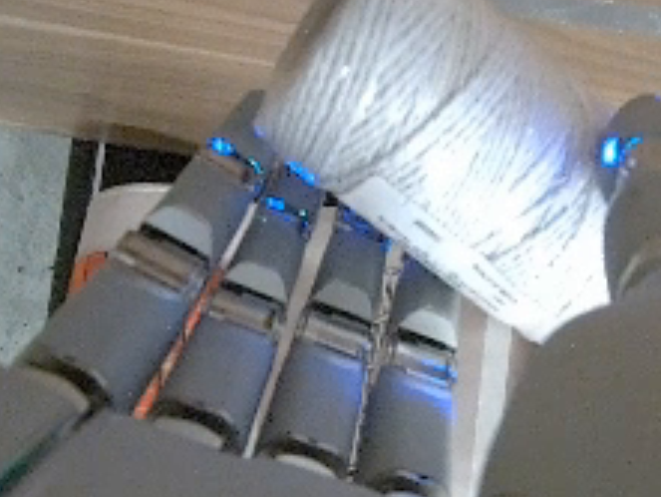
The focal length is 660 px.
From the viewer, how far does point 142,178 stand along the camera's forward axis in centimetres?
53.4

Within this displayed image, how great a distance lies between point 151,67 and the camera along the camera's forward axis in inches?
15.32

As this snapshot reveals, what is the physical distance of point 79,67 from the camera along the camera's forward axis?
409 mm

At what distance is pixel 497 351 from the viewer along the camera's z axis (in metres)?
0.42

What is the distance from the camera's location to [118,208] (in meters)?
0.48

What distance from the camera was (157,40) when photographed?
0.35 m

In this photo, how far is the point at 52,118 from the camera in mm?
511

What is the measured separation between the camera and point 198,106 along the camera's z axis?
0.43 m

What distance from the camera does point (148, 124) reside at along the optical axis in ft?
1.58

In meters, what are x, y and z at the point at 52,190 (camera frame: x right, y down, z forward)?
(-0.265, -0.050, 0.698)
